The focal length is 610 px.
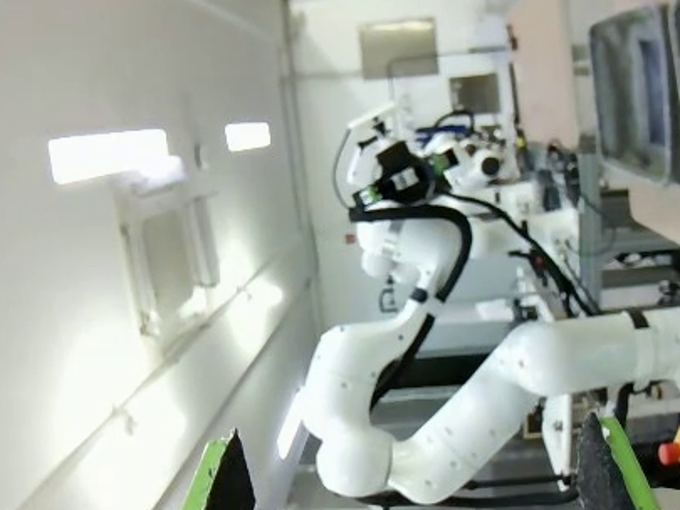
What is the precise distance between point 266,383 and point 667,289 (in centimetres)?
311.7

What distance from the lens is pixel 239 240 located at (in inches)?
169.01

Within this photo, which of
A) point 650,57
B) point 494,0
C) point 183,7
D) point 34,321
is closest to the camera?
point 650,57

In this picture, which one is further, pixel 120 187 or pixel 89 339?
pixel 120 187

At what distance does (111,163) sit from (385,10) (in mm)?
4312

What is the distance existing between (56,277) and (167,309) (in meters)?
0.923

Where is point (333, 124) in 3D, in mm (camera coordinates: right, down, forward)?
(-78, -1346, 6277)

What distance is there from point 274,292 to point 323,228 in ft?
5.177

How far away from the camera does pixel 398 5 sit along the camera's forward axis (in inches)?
240.50

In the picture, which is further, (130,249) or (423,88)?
(423,88)

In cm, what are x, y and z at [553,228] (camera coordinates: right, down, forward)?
(71.4, -9.1, 198.4)

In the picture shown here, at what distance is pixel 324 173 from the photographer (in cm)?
633.1

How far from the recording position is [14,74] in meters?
2.030

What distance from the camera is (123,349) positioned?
2.648 m

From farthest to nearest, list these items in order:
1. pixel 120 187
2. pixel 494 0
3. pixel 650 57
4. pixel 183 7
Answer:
pixel 494 0
pixel 183 7
pixel 120 187
pixel 650 57

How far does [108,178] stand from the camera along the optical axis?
267.8 cm

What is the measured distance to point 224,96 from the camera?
4.260 metres

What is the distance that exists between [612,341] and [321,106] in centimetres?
572.5

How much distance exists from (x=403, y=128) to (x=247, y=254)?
3.635 metres

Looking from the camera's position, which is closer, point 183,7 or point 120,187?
point 120,187

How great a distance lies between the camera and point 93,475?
7.314 ft

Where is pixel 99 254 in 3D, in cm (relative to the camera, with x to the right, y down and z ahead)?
(-104.7, -1.0, 254.9)

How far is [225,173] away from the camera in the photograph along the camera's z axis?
13.638 ft
